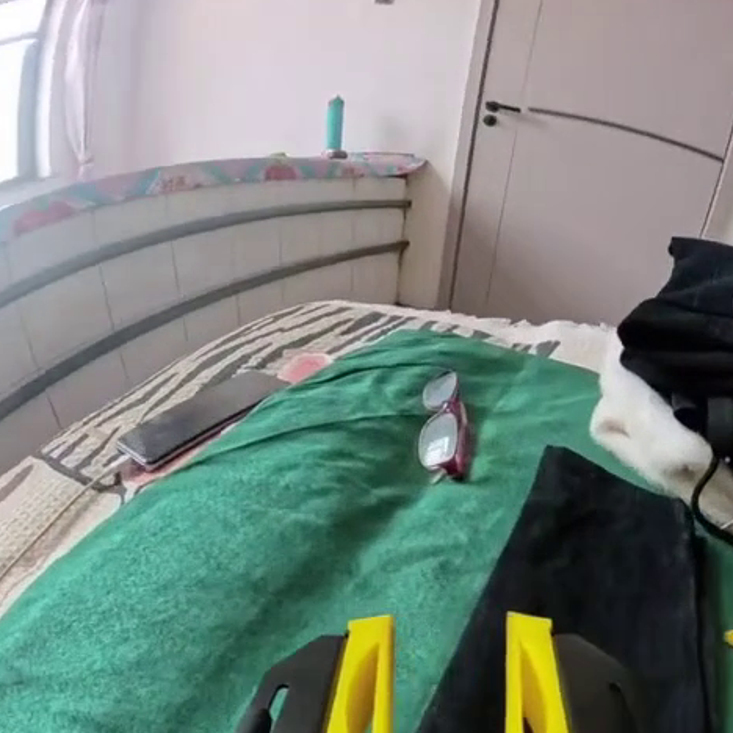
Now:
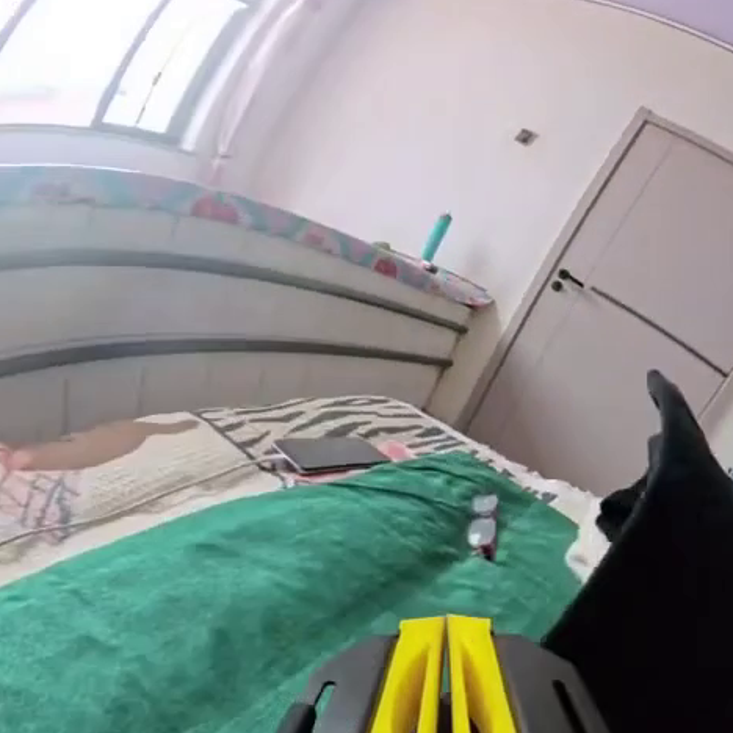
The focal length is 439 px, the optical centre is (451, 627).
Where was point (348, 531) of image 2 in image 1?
[196, 542]
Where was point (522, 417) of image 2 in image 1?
[504, 265]
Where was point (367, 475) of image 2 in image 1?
[243, 426]
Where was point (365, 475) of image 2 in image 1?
[241, 427]
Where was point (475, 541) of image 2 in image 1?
[433, 458]
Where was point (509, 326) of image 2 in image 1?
[455, 179]
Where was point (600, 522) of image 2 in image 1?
[629, 361]
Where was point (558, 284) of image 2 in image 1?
[490, 118]
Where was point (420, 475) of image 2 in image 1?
[330, 389]
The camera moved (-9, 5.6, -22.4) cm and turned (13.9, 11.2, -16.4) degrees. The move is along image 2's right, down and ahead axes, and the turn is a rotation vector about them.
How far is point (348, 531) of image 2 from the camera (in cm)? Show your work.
Same point in image 1: (196, 542)
Lens distortion: too large to triangulate
Depth by eye ≈ 44.9 cm
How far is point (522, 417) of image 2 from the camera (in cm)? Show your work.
Same point in image 1: (504, 265)
Lens distortion: too large to triangulate
Depth by eye ≈ 217.6 cm
